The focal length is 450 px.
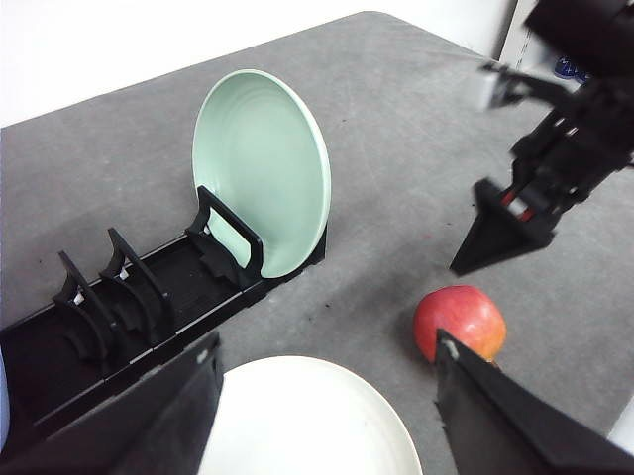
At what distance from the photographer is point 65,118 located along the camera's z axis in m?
0.666

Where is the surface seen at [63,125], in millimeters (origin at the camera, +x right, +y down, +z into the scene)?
(-384, -161, 654)

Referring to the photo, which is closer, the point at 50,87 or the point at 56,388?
the point at 56,388

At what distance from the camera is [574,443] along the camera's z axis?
0.249 feet

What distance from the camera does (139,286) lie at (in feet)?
1.469

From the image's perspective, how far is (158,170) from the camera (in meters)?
0.600

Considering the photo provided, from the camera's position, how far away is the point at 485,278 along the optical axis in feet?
1.658

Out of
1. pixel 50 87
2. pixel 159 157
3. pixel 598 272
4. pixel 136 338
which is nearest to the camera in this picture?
pixel 136 338

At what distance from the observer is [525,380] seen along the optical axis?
0.424 m

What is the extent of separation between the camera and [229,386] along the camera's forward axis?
0.386 meters

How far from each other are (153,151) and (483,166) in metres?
0.465

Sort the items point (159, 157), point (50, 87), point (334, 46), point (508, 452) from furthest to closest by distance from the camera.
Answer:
point (334, 46) → point (50, 87) → point (159, 157) → point (508, 452)

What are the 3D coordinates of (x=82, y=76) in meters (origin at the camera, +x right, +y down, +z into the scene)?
(-0.374, -0.243, 0.685)

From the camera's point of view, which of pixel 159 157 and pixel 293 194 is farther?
pixel 159 157

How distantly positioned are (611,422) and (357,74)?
0.643m

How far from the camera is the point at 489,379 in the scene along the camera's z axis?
0.099 meters

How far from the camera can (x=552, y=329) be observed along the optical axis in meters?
0.464

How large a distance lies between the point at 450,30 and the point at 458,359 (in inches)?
53.41

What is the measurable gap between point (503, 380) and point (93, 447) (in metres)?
0.080

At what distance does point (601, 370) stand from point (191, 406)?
0.456 meters

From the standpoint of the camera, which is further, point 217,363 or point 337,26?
point 337,26

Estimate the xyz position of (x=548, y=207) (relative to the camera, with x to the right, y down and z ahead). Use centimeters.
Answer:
(15.7, -2.1, 32.4)

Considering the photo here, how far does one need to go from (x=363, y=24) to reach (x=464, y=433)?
0.987 metres
